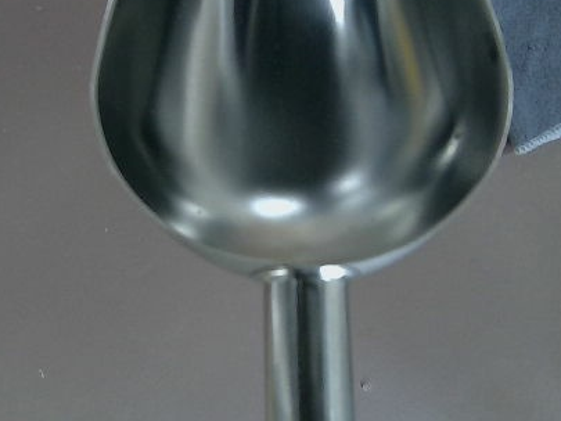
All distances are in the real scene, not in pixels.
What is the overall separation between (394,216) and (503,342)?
0.330 metres

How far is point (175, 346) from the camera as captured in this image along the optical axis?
38.3cm

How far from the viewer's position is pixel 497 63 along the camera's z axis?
136 millimetres

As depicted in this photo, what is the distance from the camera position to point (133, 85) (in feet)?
0.407

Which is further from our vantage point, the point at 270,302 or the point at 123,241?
the point at 123,241

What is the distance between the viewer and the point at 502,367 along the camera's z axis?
41.8cm

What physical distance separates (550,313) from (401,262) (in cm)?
10.6

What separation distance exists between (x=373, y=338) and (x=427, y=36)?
297 mm

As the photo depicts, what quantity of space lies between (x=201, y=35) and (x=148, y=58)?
1.2cm

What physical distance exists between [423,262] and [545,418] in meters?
0.134

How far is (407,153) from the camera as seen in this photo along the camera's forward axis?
4.91 inches

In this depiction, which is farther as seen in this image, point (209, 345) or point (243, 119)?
point (209, 345)

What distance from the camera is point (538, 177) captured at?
0.412m

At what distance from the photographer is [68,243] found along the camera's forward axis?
0.368 m

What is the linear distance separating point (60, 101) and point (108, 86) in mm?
256

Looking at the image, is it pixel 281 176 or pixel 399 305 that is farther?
pixel 399 305

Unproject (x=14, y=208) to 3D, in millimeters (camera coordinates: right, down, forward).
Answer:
(-153, -1, 361)

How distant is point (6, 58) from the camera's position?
35.4 cm

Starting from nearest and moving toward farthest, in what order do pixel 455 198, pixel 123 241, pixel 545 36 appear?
1. pixel 455 198
2. pixel 123 241
3. pixel 545 36

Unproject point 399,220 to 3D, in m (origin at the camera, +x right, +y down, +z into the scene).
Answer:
(0.022, 0.002, 0.121)

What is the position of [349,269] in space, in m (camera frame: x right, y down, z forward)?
(0.012, 0.010, 0.110)

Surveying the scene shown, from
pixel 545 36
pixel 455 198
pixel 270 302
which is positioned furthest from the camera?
pixel 545 36

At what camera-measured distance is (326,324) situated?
0.331ft
